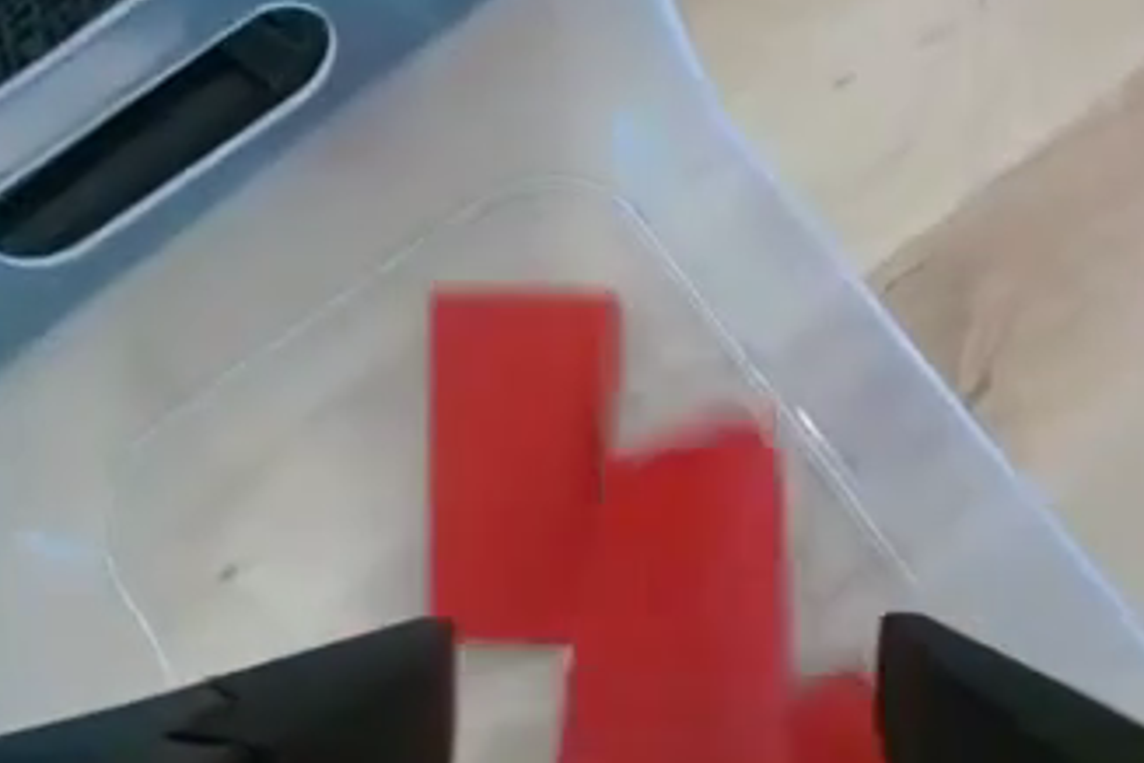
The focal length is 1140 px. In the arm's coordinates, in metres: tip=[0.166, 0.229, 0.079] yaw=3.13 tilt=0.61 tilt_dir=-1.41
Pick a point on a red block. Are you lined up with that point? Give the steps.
Red block: pixel (523, 337)
Where the gripper would land if lowered straight down: (681, 705)
Gap right in the picture ≈ -0.026 m
Gap up in the picture ≈ 0.065 m
Picture right, in the arm's axes = (cos(yaw), sin(yaw)) = (cos(3.13), sin(3.13)) = (-1.000, 0.012)
Picture up, in the arm's axes = (-sin(yaw), cos(yaw)) = (-0.012, -1.000)
Move = gap right · picture right + gap up · picture up = -0.026 · (-1.000, 0.012) + 0.065 · (-0.012, -1.000) = (0.025, -0.065) m
Goal = tip + move = (0.166, 0.229) + (0.025, -0.065) = (0.191, 0.164) m
Distance to move = √(0.025² + (-0.065)²) = 0.070 m
Lined up (within 0.02 m)? 0.070 ≥ 0.02, so no
